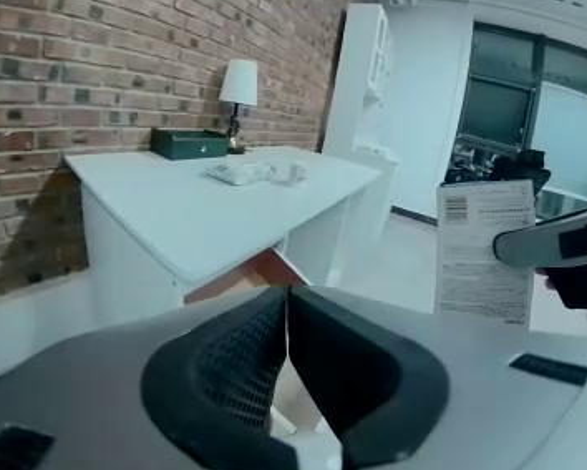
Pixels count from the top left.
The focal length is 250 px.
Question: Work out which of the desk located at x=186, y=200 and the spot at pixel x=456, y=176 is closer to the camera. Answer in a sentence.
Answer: Of the desk located at x=186, y=200 and the spot at pixel x=456, y=176, the camera is closer to the desk located at x=186, y=200.

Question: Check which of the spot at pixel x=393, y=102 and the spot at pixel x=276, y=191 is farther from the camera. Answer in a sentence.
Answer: Given the spot at pixel x=393, y=102 and the spot at pixel x=276, y=191, the farther one from the lens is the spot at pixel x=393, y=102.

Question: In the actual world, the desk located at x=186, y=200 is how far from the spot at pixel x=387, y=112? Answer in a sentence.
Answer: Going straight from the desk located at x=186, y=200 to the spot at pixel x=387, y=112 covers 3.13 m.

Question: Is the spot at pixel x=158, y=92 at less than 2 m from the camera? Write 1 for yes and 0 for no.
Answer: 1

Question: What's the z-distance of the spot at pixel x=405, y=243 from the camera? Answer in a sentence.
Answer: Seen from the camera, the spot at pixel x=405, y=243 lies at a depth of 2.50 m.

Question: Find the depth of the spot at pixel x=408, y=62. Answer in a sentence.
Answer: The depth at the spot at pixel x=408, y=62 is 2.51 m.

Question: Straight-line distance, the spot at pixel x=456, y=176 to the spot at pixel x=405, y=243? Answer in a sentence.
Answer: Measured point to point, the spot at pixel x=456, y=176 and the spot at pixel x=405, y=243 are 1.48 m apart.

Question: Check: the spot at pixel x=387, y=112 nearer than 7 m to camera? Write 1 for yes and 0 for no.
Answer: 1

